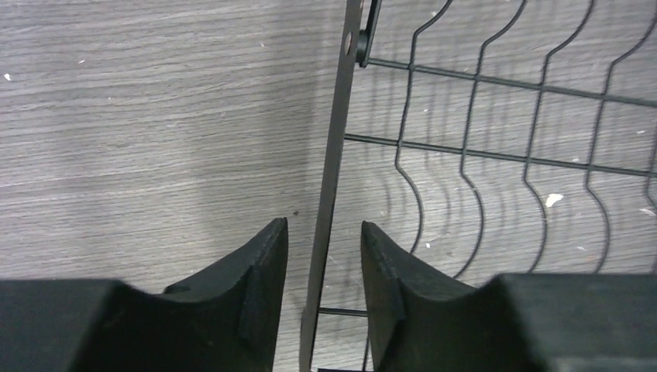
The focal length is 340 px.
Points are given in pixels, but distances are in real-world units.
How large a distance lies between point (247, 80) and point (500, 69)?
0.14 meters

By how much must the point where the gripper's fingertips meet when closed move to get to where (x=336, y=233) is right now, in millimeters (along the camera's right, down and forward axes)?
(7, 8, 42)

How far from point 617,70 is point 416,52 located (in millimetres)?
123

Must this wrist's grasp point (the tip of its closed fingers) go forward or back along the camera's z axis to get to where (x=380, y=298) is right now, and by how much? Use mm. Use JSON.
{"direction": "back", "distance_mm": 62}

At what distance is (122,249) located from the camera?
181mm

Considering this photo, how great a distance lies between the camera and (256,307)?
0.08m

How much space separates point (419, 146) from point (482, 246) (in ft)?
0.24

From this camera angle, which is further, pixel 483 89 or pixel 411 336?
pixel 483 89

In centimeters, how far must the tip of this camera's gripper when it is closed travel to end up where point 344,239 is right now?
4.5

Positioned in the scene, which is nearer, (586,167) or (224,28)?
(224,28)

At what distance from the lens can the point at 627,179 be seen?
204 millimetres

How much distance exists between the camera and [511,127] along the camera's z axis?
0.637ft

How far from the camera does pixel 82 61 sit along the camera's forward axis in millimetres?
170

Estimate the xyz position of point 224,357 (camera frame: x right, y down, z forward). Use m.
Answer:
(-0.020, 0.032, 0.063)

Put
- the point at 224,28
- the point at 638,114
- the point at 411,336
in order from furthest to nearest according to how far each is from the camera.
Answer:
the point at 638,114 → the point at 224,28 → the point at 411,336

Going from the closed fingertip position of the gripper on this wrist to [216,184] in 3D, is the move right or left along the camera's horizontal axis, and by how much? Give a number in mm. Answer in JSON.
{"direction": "left", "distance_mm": 58}

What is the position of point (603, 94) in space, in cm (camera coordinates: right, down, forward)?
(16.3, -5.6, 19.6)

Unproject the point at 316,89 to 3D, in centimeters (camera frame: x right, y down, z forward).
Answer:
(-0.6, -5.4, 18.2)

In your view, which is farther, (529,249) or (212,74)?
(529,249)

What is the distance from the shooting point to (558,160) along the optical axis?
0.652 feet

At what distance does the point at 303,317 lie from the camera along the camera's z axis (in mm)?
189

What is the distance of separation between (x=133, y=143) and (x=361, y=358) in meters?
0.18

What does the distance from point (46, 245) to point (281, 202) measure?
12.7 centimetres

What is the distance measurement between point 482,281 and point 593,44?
0.504ft

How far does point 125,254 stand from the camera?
181 millimetres

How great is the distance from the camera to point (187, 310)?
0.04 m

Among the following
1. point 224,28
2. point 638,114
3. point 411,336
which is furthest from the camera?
point 638,114
